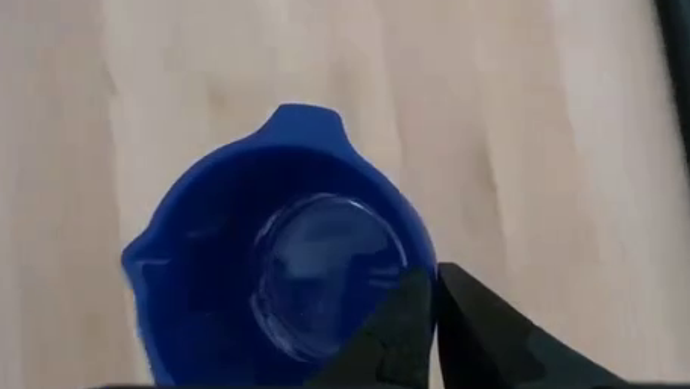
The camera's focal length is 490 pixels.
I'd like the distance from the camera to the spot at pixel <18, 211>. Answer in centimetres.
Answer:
about 23.5cm
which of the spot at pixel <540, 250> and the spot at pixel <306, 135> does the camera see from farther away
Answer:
the spot at pixel <540, 250>
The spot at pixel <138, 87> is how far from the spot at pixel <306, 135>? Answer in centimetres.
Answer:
about 16.4cm
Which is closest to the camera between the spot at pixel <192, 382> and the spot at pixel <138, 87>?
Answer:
the spot at pixel <192, 382>
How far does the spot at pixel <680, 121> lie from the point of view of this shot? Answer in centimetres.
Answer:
about 26.0cm
